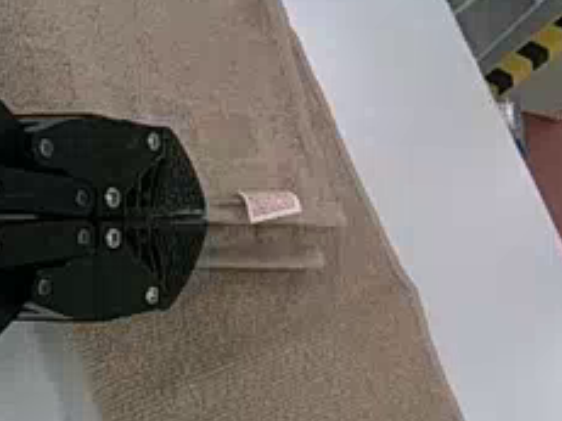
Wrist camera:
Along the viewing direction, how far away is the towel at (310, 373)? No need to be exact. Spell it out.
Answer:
two hundred sixty-five millimetres
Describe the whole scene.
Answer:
A black gripper with visible screws reaches in from the left over a brown, textured cloth lying on a white surface. A small pale tag with reddish markings sits near the gripper's tip. At the upper right, beyond the white surface, there is yellow and black striped marking and a patch of reddish floor.
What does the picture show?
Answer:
A black robotic gripper is over a brown cloth with a small pale tag on it, spread on a white surface.
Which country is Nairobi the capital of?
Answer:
Kenya
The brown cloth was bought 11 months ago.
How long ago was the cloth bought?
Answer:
11 months ago
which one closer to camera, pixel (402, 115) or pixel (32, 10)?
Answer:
pixel (32, 10)
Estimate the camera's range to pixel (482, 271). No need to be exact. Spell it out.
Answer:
three hundred sixty-two millimetres
